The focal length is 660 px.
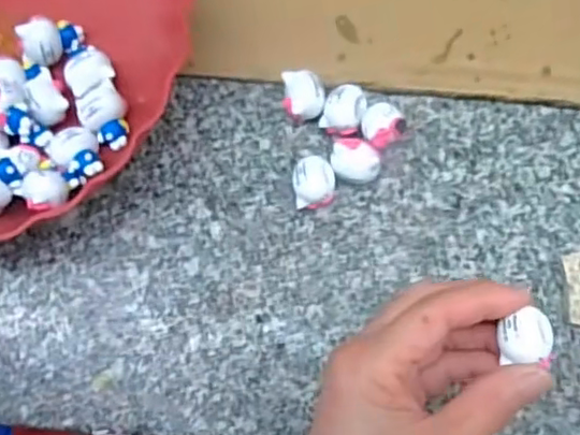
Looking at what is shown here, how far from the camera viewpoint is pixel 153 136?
1.234ft

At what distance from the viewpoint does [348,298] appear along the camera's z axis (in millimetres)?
345

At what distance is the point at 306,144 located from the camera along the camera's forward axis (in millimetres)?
369

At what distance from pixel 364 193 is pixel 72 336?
0.176 metres

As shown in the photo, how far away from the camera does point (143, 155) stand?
0.373 metres

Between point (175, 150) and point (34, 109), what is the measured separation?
7.7 cm

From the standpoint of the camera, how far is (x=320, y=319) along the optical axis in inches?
13.51

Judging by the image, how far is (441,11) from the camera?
37.7cm

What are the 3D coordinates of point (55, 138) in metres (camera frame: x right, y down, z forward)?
(-0.127, -0.041, 0.355)

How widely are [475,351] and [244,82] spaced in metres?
0.195

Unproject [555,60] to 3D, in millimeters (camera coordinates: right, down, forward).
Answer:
(142, -82, 367)

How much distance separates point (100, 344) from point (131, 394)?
3.2 centimetres

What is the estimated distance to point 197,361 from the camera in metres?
0.342

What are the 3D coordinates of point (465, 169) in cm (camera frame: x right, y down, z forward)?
(9.4, -2.4, 36.1)

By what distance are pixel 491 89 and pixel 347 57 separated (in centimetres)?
7.9

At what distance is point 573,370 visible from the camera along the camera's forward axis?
1.082ft

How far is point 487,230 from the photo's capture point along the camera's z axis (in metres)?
0.351

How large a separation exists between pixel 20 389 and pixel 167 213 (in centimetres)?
12.3
